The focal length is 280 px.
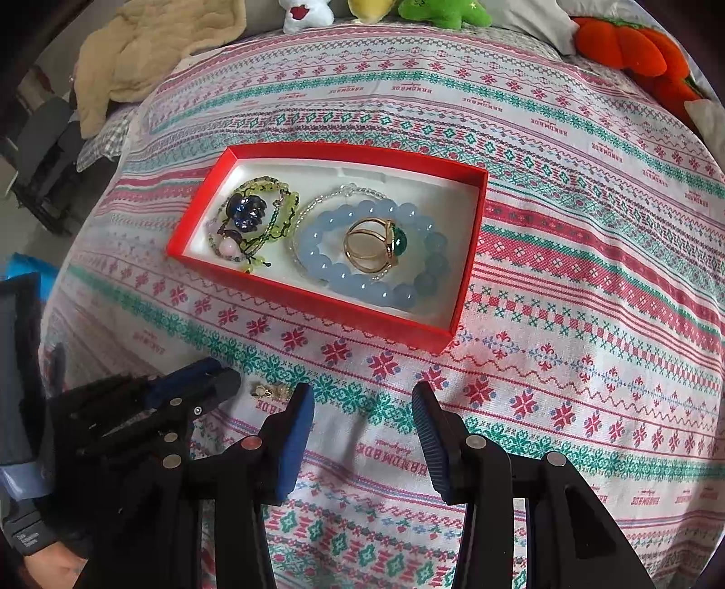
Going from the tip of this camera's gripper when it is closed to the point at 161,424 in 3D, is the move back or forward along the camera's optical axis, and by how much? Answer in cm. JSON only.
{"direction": "back", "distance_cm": 3.1}

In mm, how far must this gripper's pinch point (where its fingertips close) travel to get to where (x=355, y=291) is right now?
49

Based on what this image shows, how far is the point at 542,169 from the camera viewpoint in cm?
17.3

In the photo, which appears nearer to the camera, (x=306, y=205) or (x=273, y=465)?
(x=273, y=465)

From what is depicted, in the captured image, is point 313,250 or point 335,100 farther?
point 335,100

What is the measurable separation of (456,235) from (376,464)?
12.7 cm

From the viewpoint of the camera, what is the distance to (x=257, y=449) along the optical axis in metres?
0.073

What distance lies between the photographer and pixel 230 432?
156 millimetres

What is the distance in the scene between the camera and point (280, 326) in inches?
6.78

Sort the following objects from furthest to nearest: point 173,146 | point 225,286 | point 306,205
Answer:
point 173,146
point 225,286
point 306,205

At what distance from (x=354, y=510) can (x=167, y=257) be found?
241 mm

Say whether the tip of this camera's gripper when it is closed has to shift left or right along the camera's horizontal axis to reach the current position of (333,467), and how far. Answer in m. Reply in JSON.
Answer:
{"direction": "left", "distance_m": 0.019}

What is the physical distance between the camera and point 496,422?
0.133 metres

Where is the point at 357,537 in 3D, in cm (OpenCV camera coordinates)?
(-0.4, 12.7, 12.6)

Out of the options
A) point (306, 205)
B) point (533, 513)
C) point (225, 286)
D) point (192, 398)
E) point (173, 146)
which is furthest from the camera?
point (173, 146)

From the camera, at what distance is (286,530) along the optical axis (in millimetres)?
131

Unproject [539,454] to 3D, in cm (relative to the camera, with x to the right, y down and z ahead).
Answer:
(10.2, 7.9, 12.5)

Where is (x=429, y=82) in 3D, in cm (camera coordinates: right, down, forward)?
(6.5, -23.3, 19.8)

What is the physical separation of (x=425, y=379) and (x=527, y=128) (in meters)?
0.245

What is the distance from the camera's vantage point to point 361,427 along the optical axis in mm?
148

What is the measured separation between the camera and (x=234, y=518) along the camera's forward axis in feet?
0.153

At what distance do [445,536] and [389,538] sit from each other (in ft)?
0.104

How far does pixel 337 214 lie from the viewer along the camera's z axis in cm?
14.5

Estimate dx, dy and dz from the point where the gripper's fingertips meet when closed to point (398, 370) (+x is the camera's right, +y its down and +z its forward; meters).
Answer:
(0.018, -0.007, 0.023)

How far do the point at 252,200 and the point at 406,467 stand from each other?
0.583ft

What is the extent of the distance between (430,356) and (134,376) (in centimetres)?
23.5

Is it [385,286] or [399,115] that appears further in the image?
[399,115]
